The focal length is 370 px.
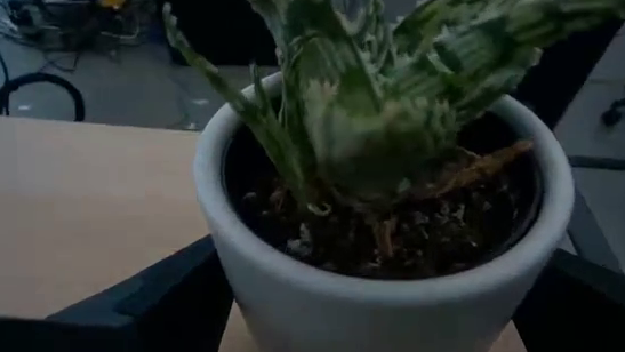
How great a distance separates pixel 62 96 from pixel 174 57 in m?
0.532

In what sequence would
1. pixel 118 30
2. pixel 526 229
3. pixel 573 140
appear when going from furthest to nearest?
1. pixel 118 30
2. pixel 573 140
3. pixel 526 229

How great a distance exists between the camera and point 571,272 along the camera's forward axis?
72 mm

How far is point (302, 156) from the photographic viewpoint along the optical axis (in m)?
0.071

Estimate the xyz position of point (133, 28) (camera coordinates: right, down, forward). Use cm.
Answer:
(-97.0, -80.2, 205.6)

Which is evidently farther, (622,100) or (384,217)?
(622,100)

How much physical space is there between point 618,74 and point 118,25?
2.657 metres

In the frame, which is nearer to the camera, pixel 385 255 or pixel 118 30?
pixel 385 255

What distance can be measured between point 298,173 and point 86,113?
5.927 feet

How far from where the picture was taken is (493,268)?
5.3 centimetres

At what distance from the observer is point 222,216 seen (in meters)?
0.064

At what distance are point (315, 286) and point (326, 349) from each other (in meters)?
0.018

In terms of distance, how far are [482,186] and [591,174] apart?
175.6cm

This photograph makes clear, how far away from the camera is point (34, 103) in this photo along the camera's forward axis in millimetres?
1558

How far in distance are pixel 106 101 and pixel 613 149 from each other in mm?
2220

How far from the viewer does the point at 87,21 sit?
1.931m

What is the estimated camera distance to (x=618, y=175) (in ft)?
4.718

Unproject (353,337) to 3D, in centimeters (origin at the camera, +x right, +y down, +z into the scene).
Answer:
(0.7, 2.7, 6.0)

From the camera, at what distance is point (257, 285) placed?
6.2cm

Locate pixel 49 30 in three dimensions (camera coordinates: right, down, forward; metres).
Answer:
(-1.346, -0.748, 1.964)

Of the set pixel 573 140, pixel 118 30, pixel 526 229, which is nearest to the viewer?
pixel 526 229

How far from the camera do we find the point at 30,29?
6.499 feet
